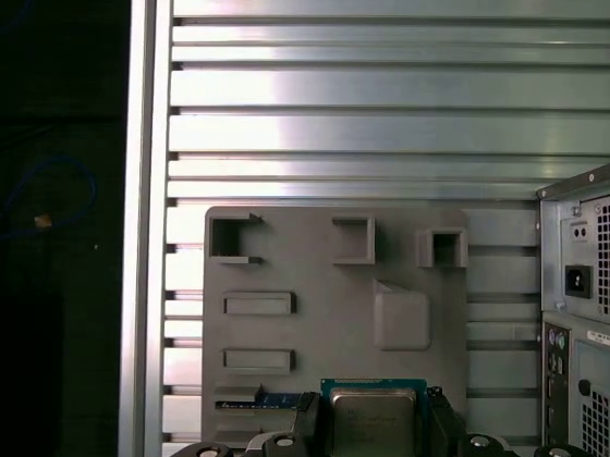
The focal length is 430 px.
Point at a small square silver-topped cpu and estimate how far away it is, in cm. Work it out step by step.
Position in the image: (374, 433)
Endpoints: (332, 435), (416, 435)
Span in the image = 416 − 332 = 84 px
Real span ≈ 2.8 cm
Depth = focal length × real span ÷ span in the image = 430 × 2.8 ÷ 84 = 14.3 cm
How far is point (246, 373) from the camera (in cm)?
34.3
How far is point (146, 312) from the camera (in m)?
0.37
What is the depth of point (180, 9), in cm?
37.6
